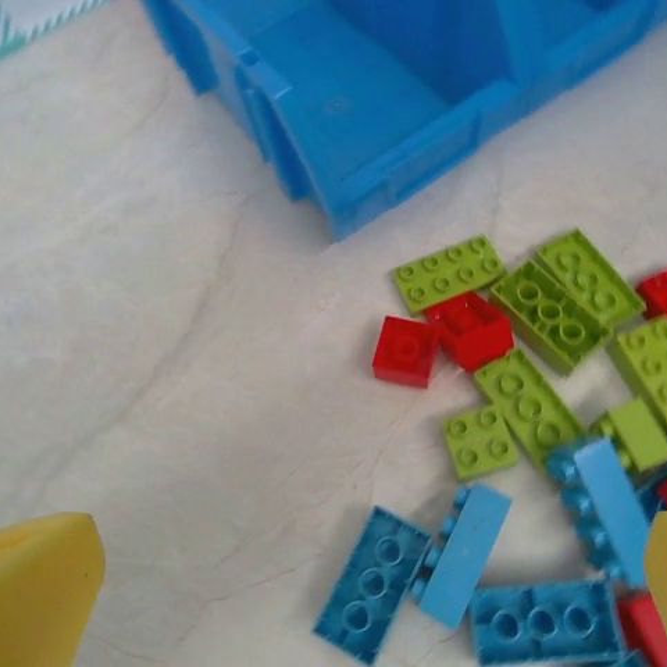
Which side of the frame, left or right, holds the lime green square brick at pixel column 652, row 357?

right

Suppose the light blue brick at pixel column 442, row 591 and the lime green square brick at pixel column 652, row 357 switched positions. On which side of the light blue brick at pixel column 442, row 591 would the lime green square brick at pixel column 652, row 357 then be, right or left?

left

Sweeping upward from the bottom border of the picture, would the lime green square brick at pixel column 652, row 357 be reached before the light blue brick at pixel column 442, row 591?

no

